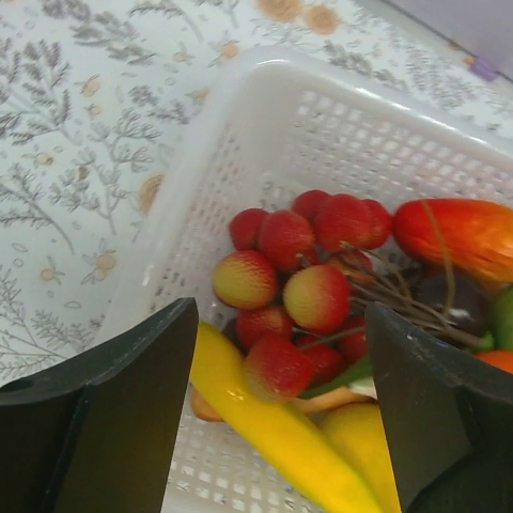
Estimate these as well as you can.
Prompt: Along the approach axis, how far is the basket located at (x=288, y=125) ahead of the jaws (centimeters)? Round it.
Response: 17 cm

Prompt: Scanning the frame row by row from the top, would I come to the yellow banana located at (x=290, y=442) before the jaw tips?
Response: No

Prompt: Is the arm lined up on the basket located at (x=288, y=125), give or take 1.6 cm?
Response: No

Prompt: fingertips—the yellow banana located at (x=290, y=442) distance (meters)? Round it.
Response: 0.13 m

